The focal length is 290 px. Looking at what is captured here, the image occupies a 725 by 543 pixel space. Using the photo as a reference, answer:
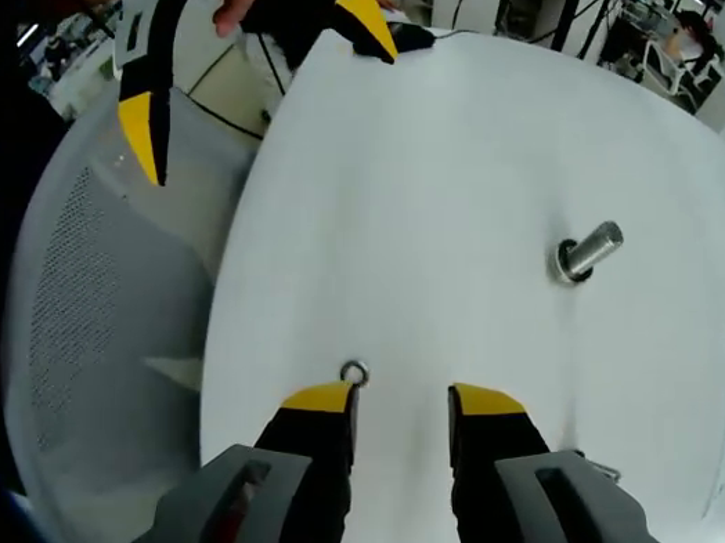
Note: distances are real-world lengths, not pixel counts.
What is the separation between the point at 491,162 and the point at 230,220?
24.3 cm

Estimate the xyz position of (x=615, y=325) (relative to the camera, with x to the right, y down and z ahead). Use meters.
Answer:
(0.197, 0.046, 0.166)

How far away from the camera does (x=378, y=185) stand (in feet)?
0.748

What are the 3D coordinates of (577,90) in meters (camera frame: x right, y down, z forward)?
(0.282, -0.243, 0.257)

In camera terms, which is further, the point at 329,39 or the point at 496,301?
the point at 329,39

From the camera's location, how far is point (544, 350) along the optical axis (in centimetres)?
17.1

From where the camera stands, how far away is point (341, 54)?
30.8cm

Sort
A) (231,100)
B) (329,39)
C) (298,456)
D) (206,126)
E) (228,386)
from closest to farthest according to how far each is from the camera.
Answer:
(298,456) < (228,386) < (206,126) < (329,39) < (231,100)

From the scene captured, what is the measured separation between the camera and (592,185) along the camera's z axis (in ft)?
0.683

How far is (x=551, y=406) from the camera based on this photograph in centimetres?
15.7

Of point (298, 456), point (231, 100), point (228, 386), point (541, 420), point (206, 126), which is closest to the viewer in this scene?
point (298, 456)

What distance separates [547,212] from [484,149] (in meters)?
0.079

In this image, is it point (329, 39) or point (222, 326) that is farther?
point (329, 39)

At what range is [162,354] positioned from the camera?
6.95 inches

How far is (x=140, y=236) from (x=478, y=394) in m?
0.223

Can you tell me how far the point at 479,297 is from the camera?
0.622ft

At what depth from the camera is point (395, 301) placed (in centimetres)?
19.5

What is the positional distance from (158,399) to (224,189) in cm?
19.1

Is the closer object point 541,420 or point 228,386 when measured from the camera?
point 541,420

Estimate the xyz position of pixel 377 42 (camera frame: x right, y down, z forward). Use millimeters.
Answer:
(4, -117, 117)

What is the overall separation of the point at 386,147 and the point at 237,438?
0.867 ft

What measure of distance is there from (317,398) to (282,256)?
14.3 centimetres

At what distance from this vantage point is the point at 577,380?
0.159 metres
